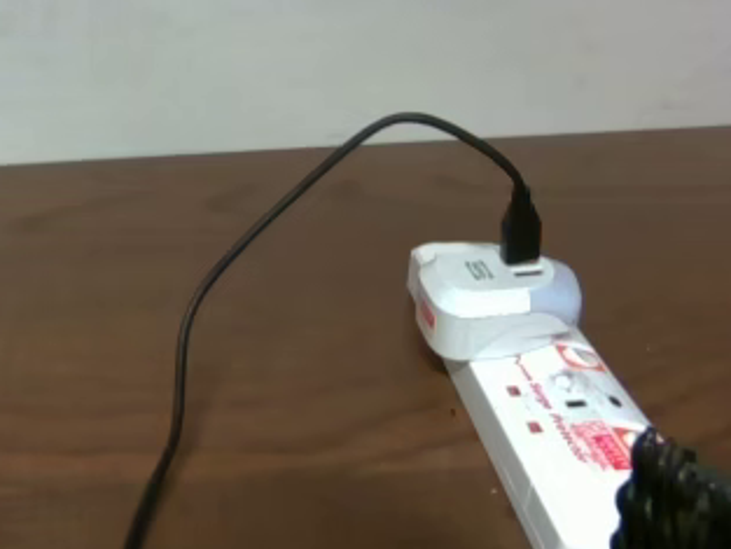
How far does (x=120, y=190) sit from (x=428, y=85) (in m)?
0.25

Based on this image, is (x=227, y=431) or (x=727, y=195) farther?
(x=727, y=195)

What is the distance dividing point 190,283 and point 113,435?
0.425ft

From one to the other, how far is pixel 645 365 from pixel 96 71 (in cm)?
41.4

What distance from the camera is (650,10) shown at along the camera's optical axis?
61.6 cm

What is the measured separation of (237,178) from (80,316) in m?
0.19

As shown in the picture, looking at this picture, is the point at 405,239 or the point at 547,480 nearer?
the point at 547,480

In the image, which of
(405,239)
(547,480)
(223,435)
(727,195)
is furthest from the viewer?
(727,195)

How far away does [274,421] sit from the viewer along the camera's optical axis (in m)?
0.35

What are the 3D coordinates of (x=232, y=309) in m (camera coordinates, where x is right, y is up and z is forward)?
(-0.075, -0.020, 0.420)

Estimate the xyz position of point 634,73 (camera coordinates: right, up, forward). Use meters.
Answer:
(0.207, 0.158, 0.640)

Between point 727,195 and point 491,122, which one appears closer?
point 727,195

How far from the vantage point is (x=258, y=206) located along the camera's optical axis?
526mm

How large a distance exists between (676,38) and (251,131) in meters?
0.34

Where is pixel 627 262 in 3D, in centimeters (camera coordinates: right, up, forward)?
(15.1, 0.7, 48.3)

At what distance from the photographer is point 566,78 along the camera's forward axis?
2.067 ft

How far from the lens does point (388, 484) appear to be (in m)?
0.32

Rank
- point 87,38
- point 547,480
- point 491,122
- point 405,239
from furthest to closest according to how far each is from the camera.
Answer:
point 491,122 → point 87,38 → point 405,239 → point 547,480

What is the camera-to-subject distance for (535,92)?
630 mm

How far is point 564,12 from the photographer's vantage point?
60.2cm

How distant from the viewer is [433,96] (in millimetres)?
614

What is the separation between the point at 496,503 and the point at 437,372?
0.08 metres

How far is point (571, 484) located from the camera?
291 millimetres
